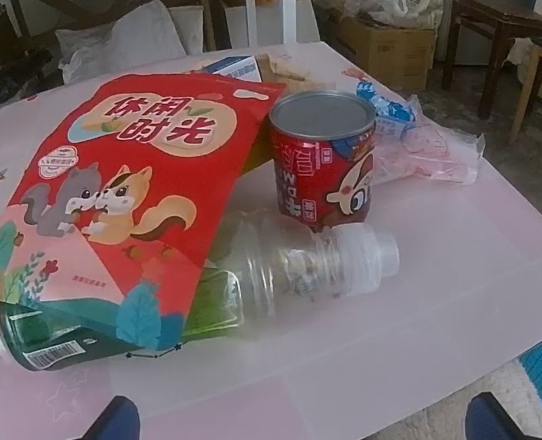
As the crow flies, the surface at <405, 18> to the green bottle at <222, 299> is 154.6 cm.
Of the two, the red can at <323, 155> and the red bag at <128, 197>, the one nearest the camera is the red bag.
In camera coordinates, the surface at <397, 335> has a depth of 22.2 cm.
The direct distance between the red bag at <128, 197> and the red can at <323, 155> works out to 10.6 cm.
The camera sees the surface at <442, 422> at a depth of 19.8 cm.
Looking through the camera, the green bottle at <222, 299> is about 18.8 cm away.
Of the surface at <503, 70> and the surface at <167, 314>, the lower depth value goes to the surface at <167, 314>.
